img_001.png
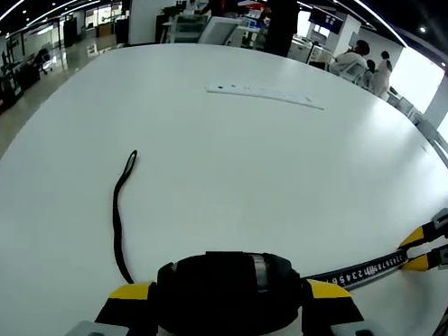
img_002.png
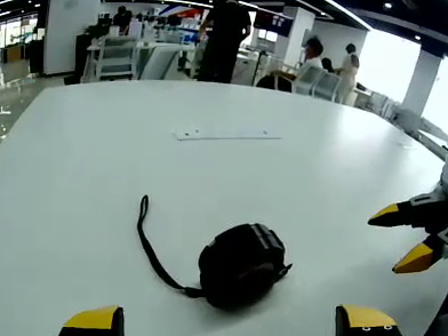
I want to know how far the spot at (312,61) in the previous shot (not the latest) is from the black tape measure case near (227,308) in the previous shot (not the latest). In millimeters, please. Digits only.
3501
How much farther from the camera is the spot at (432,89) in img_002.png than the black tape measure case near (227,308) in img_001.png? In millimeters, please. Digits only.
3329
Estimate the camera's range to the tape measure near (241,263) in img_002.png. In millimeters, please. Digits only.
205
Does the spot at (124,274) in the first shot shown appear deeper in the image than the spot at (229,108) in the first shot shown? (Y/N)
N
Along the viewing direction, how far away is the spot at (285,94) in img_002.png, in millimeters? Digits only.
1237
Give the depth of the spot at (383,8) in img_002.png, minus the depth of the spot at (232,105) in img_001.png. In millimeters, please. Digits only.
3256
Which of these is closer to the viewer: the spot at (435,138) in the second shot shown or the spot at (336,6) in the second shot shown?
spot at (435,138) in the second shot shown
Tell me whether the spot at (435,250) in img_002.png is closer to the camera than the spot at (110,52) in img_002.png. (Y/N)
Y
